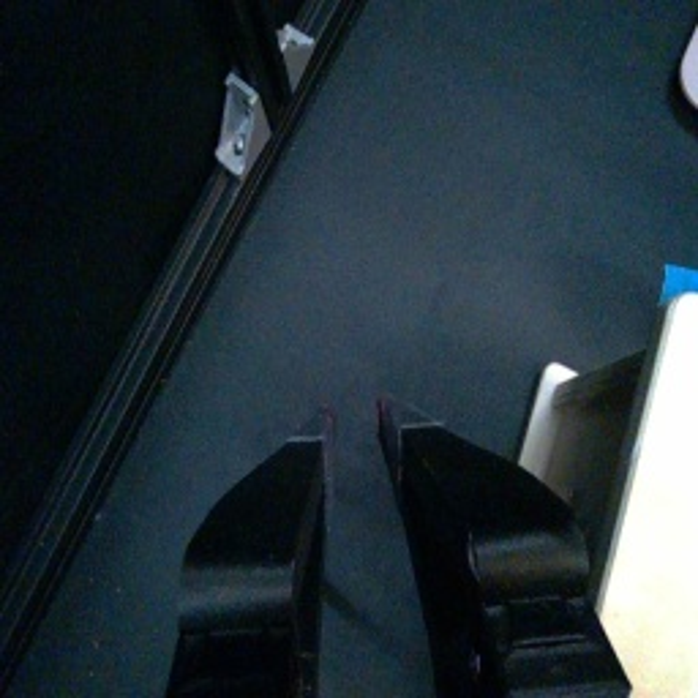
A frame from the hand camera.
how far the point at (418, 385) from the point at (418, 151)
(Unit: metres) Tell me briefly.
About 0.110 metres apart.
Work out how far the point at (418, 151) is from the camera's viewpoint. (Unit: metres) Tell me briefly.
About 0.265 metres from the camera.
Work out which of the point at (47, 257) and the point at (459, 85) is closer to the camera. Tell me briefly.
the point at (47, 257)
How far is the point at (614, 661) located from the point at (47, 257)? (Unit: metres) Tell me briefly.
~0.218 metres
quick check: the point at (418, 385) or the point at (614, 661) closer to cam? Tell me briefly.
That's the point at (614, 661).
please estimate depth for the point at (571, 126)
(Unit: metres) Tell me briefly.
Depth: 0.259 metres.
